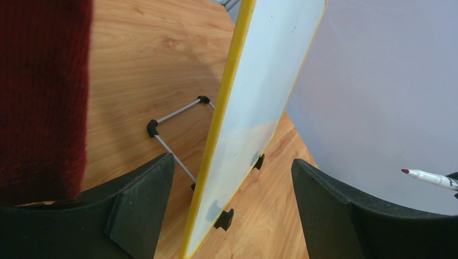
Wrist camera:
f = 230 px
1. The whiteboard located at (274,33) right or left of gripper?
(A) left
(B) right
B
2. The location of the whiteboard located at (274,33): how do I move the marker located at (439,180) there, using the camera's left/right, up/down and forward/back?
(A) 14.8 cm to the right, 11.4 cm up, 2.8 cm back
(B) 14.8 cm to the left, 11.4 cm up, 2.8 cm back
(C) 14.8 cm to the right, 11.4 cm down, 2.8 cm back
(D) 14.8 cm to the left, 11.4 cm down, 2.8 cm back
B
